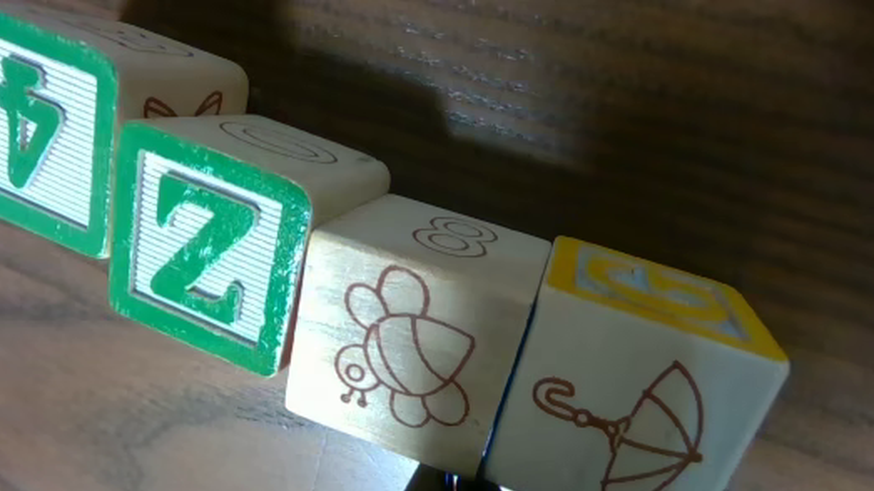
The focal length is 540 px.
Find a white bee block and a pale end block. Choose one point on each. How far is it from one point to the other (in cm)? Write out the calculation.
White bee block: pixel (420, 274), depth: about 6.8 cm
Pale end block: pixel (55, 74), depth: about 7.3 cm
Difference across the image: about 5.7 cm
Depth difference = 7.3 - 6.8 = 0.5 cm
Distance = sqrt(difference across the image^2 + depth difference^2) = sqrt(5.7^2 + 0.5^2) = 5.7 cm
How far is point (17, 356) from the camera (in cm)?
13.7
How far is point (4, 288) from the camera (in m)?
0.130
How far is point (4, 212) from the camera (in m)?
0.083
